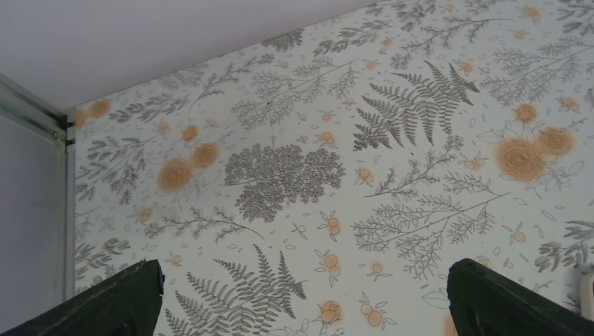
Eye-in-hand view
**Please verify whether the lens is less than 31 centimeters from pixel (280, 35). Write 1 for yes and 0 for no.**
0

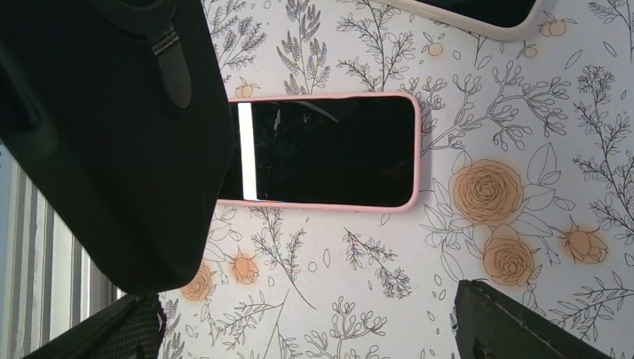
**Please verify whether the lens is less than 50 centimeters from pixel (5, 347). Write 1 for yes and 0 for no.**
1

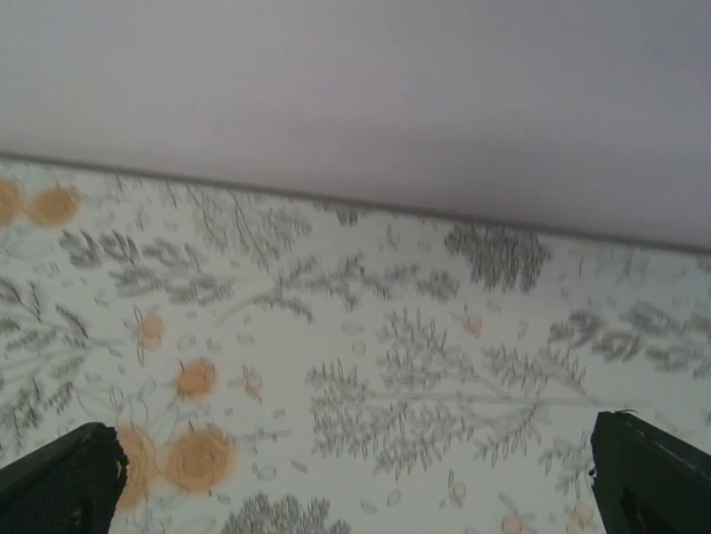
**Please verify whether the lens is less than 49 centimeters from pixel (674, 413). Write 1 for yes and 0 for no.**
1

